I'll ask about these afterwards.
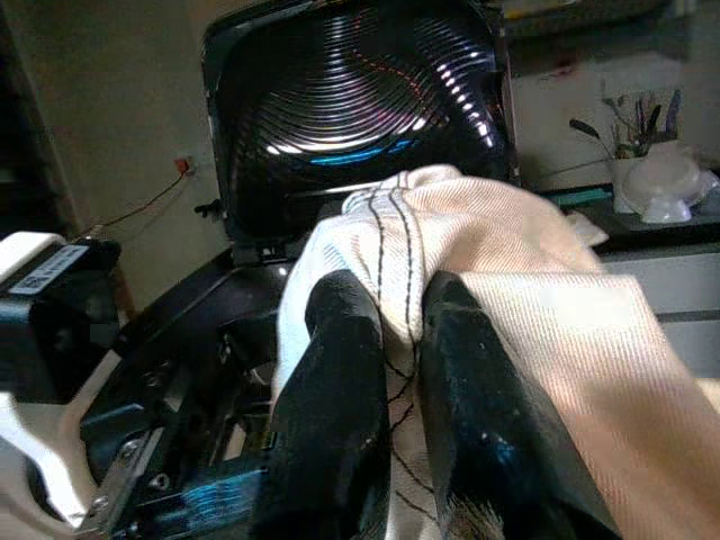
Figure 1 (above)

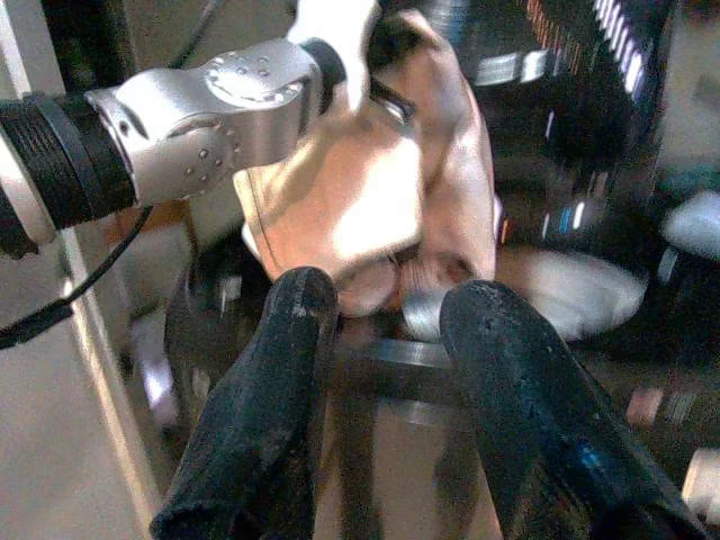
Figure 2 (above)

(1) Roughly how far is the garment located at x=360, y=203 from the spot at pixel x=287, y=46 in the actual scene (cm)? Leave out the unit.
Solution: 11.7
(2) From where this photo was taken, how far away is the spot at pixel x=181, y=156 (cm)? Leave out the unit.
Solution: 21.0
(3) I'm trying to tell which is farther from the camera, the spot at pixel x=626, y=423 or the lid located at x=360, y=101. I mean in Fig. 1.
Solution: lid located at x=360, y=101
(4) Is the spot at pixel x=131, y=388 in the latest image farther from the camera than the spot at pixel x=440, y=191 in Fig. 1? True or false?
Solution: true
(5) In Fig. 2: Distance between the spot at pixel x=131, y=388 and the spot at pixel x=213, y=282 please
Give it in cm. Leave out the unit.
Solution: 14.4
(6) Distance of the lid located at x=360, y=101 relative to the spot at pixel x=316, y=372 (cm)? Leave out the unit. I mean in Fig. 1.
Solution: 61.3
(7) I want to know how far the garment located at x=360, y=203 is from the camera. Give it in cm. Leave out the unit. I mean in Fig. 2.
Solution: 32.7
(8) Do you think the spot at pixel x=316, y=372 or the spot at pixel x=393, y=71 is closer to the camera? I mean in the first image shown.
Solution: spot at pixel x=316, y=372
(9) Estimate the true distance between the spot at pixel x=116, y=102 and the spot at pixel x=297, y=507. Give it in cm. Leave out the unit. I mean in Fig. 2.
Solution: 20.3
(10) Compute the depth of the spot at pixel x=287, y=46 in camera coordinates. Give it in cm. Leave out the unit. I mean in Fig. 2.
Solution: 24.5
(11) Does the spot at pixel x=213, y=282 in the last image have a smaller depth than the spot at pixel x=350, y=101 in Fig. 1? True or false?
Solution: true
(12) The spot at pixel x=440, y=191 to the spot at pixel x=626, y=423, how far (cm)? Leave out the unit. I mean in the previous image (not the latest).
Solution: 6.5
